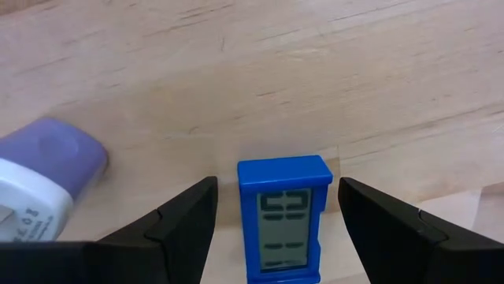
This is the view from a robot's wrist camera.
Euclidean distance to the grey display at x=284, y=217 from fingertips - 0.5 inches
